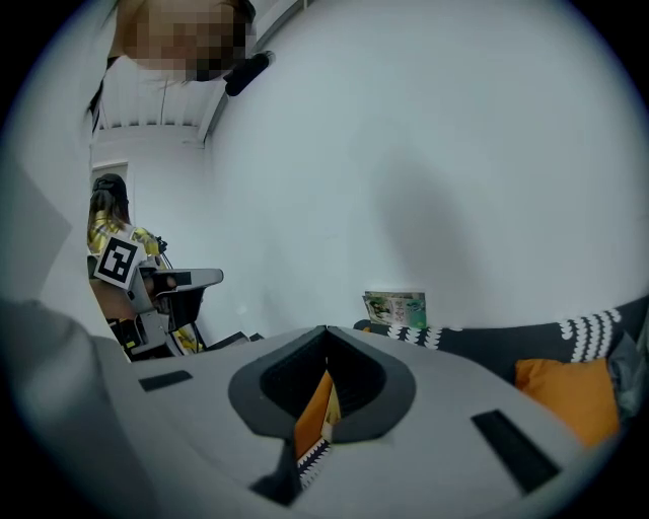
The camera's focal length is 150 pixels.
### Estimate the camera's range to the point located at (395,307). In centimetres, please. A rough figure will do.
47

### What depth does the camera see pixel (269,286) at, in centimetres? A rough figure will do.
107

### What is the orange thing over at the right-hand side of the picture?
It looks like an orange cushion.

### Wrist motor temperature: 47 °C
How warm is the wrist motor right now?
47 °C.

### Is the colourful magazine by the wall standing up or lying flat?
Standing up, leaning against the wall.

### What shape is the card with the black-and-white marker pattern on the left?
Square.

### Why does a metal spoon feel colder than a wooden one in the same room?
Metal conducts heat away from your hand faster than wood does.

